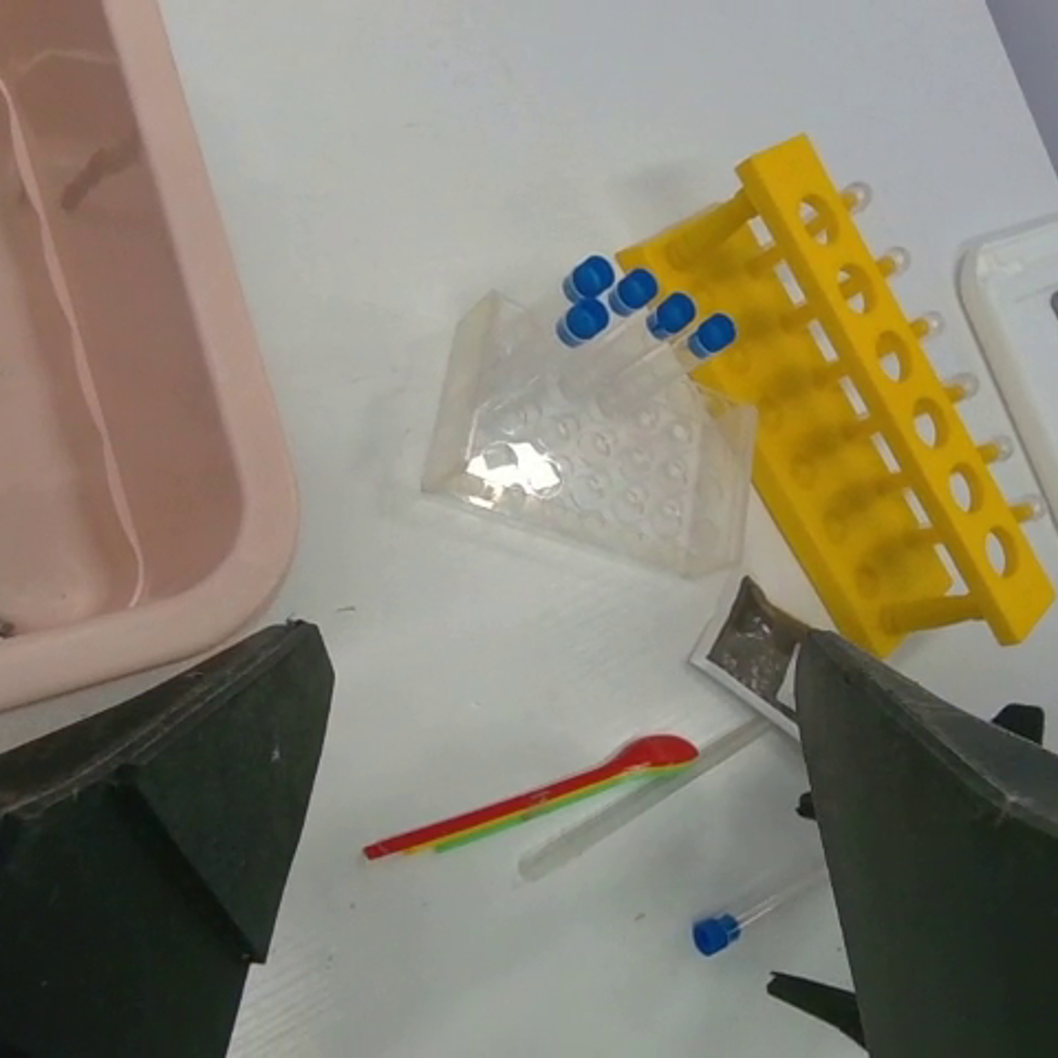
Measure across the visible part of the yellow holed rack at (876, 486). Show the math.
Actual span ≈ 21.3 cm
Edge pixels: (725, 201), (974, 617)
Span in pixels = √((974 − 725)² + (617 − 201)²) = 485 px
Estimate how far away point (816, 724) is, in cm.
13.3
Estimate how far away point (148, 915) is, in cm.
9.2
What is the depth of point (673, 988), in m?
0.38
